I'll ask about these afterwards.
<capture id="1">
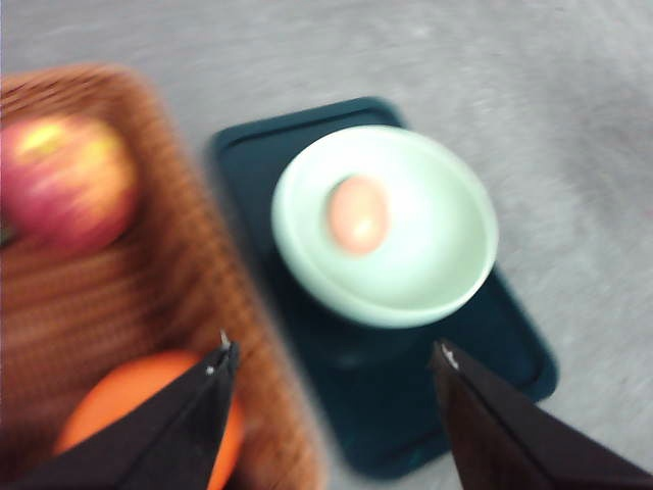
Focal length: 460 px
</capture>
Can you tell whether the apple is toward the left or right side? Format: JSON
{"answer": "left"}

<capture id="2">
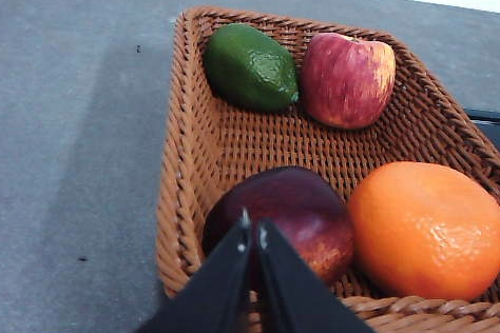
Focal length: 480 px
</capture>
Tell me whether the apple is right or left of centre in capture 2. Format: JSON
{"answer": "right"}

